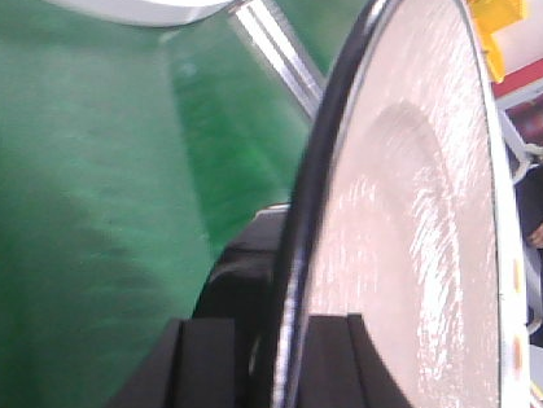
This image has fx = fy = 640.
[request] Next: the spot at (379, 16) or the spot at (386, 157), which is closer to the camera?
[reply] the spot at (379, 16)
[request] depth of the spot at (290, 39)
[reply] 26.8 inches
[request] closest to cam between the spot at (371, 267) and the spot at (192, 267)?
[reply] the spot at (371, 267)
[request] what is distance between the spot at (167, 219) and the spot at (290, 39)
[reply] 12.5 inches
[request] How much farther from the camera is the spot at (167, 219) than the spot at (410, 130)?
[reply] 9.2 inches
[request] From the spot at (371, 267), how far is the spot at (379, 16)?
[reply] 4.1 inches
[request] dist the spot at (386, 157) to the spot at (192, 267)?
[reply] 10.5 inches
